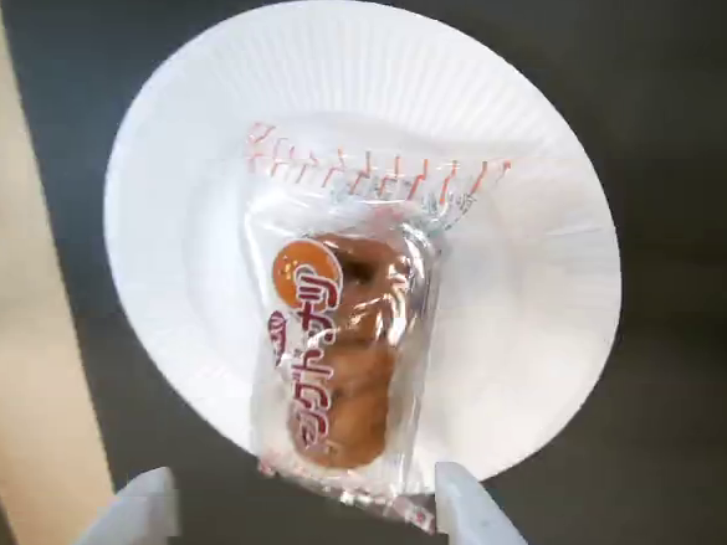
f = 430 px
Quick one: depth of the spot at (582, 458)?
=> About 206 millimeters
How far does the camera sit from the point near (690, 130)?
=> About 160 millimeters
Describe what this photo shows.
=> A clear plastic packet with Japanese writing and a brown snack inside lies on a round white plate with a ridged rim. The plate rests on a dark surface, with a pale tan strip along the left side. The tips of two light-coloured gripper fingers show at the bottom edge.
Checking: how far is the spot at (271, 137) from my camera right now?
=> About 188 millimeters
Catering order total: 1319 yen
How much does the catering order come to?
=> The catering order comes to 1319 yen.
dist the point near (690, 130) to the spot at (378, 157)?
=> About 108 millimeters
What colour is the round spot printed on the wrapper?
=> Orange
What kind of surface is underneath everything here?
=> A dark, flat surface
